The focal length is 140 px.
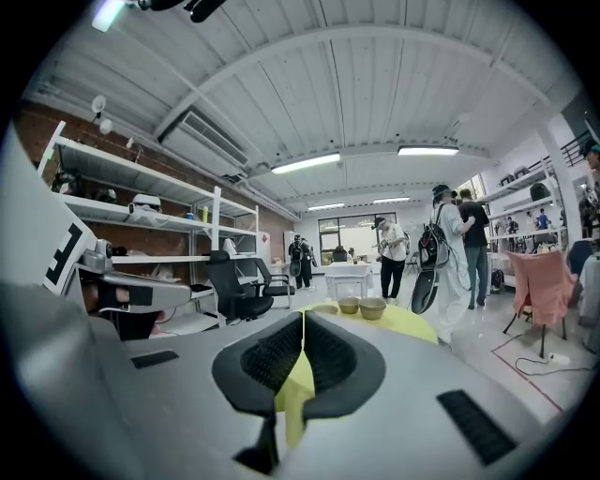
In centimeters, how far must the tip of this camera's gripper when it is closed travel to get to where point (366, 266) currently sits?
208.5

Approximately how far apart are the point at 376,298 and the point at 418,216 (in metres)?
6.24

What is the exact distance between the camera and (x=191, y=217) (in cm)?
149.3

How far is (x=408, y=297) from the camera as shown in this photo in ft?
7.74

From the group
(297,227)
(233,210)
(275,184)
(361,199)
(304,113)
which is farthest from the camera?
(297,227)

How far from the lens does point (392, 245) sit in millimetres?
2116

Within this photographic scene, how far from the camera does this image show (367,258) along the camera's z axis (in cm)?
535.5

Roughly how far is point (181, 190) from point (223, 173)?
113.7cm

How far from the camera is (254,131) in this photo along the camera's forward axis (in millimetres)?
1887

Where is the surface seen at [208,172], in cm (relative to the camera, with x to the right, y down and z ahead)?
(-179.0, -125.1, 217.3)

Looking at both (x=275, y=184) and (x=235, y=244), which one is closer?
(x=235, y=244)

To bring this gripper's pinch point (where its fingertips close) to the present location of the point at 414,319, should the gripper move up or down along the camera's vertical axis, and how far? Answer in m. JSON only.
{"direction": "down", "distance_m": 0.276}

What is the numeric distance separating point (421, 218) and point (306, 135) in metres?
5.59

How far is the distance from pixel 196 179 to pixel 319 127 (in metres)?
2.29

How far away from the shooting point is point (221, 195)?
2656 millimetres

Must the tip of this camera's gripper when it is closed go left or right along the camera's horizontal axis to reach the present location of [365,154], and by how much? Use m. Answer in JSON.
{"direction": "right", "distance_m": 1.102}

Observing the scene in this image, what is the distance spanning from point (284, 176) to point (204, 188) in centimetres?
189.2

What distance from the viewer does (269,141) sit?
7.074 feet

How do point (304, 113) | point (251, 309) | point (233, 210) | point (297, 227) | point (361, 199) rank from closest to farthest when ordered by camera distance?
point (251, 309)
point (304, 113)
point (233, 210)
point (361, 199)
point (297, 227)

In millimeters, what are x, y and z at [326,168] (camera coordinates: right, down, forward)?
(498, -1726, 3146)

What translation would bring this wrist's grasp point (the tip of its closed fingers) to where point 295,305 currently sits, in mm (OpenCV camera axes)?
(-197, 1263, 2643)

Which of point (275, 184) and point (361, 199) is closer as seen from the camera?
point (275, 184)

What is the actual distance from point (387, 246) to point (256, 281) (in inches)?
99.02

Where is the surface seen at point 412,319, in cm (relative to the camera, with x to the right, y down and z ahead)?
(44.9, 32.9, 46.7)

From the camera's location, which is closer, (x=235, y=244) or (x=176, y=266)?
(x=176, y=266)

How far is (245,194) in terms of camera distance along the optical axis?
317.2 cm

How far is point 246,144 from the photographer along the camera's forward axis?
2150mm
